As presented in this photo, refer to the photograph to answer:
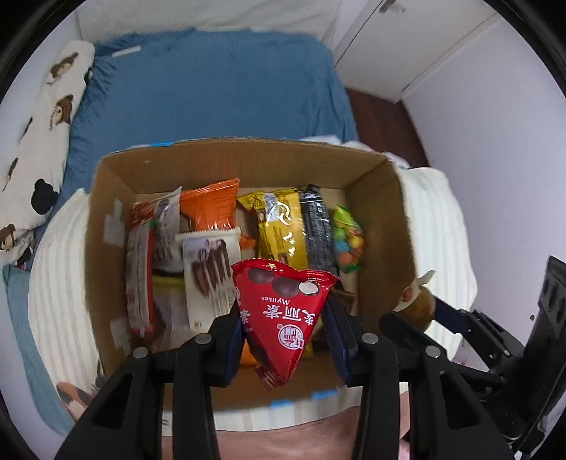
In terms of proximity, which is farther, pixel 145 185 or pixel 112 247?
pixel 145 185

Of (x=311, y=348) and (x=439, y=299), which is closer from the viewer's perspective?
(x=439, y=299)

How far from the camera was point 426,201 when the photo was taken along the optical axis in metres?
0.343

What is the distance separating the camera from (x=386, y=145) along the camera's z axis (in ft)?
5.025

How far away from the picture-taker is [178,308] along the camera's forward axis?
0.661ft

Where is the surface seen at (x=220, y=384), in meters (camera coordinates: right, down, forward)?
(-0.025, 0.055, 0.068)

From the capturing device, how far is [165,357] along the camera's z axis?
0.069 metres

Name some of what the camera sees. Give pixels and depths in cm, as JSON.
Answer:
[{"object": "cardboard box", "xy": [248, 159], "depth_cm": 22.3}, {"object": "red chocolate packet", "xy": [283, 311], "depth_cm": 9.8}]

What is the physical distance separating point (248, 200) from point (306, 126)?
0.642m

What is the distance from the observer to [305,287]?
0.107 m

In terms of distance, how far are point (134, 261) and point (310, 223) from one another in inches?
8.43

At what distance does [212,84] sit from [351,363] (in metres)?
0.978

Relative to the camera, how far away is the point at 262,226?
24.8 cm

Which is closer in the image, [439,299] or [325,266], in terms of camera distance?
[439,299]

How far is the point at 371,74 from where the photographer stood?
4.480 ft

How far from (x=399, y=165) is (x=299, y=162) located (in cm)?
30.1

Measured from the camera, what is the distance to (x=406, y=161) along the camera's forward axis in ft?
5.187

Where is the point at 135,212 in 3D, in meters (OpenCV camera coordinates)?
(-0.190, -0.037, 0.228)
